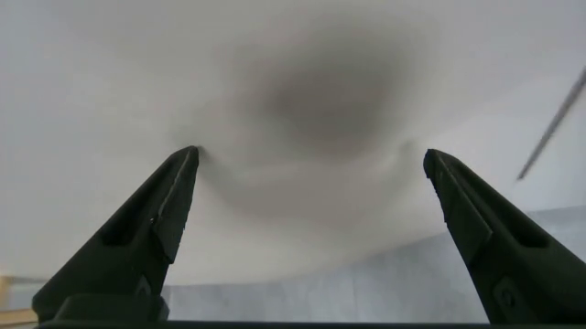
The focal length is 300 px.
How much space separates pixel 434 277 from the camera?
57.0 cm

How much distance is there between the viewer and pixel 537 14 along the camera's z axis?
12.1 cm

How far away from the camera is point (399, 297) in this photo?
58.9 cm

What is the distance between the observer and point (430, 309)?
559 mm

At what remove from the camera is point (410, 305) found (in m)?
0.58

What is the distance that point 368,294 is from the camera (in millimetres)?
617

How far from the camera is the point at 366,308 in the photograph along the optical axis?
61.1cm

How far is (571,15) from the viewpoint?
0.12 metres

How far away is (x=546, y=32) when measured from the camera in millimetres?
129
